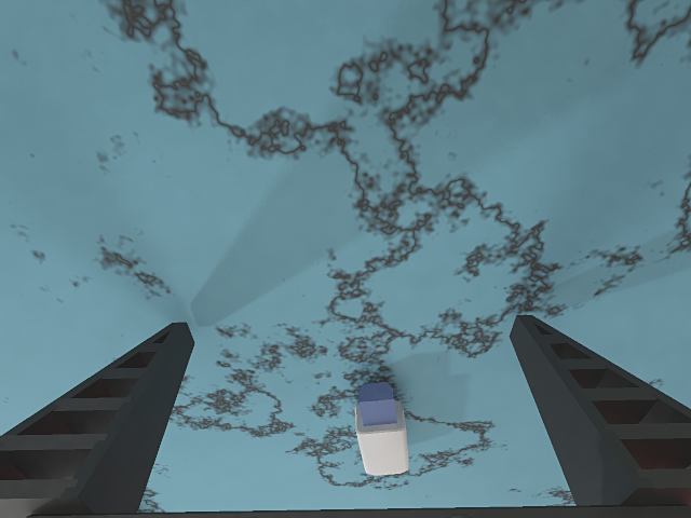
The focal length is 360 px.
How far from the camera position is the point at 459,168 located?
8.6cm

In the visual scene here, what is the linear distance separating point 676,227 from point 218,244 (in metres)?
0.123

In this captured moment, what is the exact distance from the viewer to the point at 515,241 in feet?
0.321

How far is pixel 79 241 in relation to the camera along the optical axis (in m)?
0.096

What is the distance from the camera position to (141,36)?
0.069m

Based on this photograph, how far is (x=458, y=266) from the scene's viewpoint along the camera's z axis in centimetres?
10.3

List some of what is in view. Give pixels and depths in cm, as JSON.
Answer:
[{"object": "plug", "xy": [381, 430], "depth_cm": 13.2}]

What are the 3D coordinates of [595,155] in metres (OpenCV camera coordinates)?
(0.058, -0.024, 0.084)

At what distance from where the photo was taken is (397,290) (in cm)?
10.8

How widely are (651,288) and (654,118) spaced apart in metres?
0.055

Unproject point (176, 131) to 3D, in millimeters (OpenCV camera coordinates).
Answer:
(-37, -28, 79)

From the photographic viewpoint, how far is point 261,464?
0.170 metres

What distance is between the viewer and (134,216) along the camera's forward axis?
9.2 cm

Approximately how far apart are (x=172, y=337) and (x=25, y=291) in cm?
4.6

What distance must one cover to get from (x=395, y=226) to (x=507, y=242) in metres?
0.032
